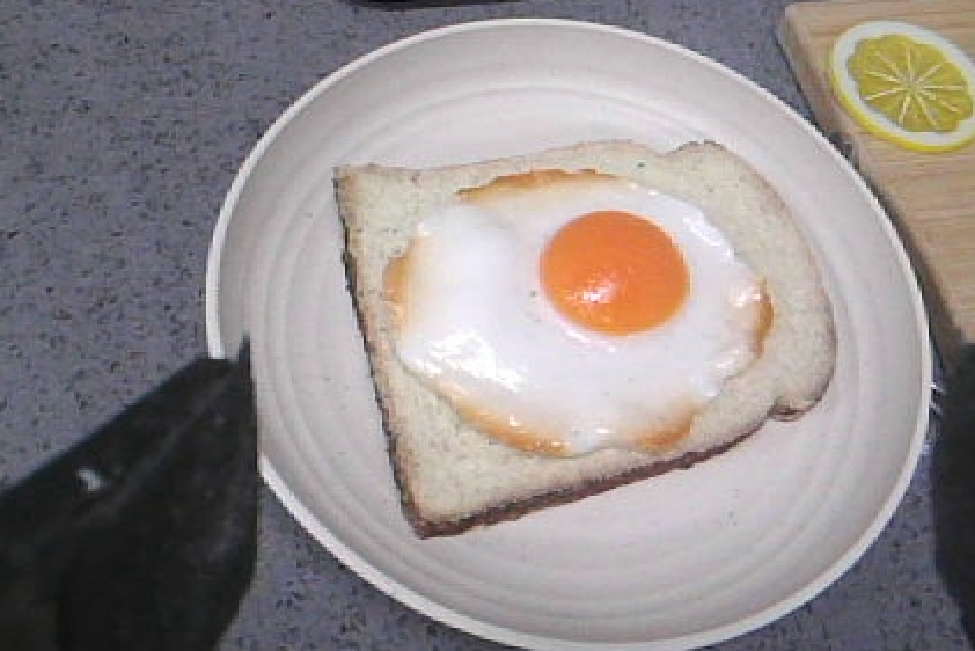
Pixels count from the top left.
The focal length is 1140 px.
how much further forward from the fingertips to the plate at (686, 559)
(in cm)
around 14.2cm

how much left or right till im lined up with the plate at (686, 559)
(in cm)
2.7cm to the right

